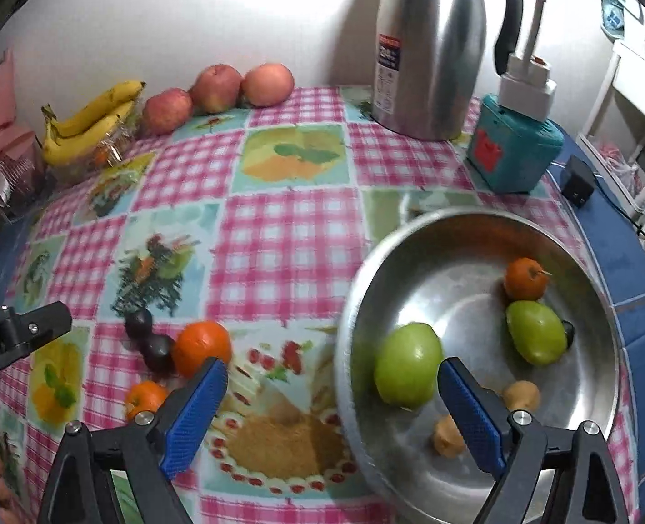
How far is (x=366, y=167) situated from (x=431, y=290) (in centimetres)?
13.8

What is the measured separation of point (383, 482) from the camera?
0.333ft

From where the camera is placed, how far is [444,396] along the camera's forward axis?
9.5 centimetres

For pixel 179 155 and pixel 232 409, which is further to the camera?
pixel 179 155

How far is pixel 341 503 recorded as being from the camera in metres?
0.119

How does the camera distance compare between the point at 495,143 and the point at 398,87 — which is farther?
the point at 398,87

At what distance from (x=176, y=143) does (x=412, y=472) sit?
1.395 ft

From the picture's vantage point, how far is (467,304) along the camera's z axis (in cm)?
18.4

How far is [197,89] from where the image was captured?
0.320 m

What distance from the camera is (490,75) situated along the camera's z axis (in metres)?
0.337

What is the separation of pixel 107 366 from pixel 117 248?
4.76 inches

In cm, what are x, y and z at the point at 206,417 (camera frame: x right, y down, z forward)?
(-4.3, 5.6, 8.3)

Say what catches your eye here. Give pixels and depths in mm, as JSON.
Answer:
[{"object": "steel bowl", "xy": [350, 316], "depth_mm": 150}, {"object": "teal box", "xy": [514, 153], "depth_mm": 198}, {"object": "steel kettle", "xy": [427, 53], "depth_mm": 208}, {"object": "green fruit", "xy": [407, 366], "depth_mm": 133}, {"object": "dark fruits", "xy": [157, 353], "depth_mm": 155}]

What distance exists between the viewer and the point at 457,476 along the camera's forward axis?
12.0cm

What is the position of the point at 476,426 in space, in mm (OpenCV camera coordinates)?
(49, 52, 68)

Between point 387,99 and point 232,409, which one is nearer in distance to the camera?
point 232,409

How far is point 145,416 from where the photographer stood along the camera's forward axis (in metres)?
0.063

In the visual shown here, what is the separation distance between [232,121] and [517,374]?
41.5cm
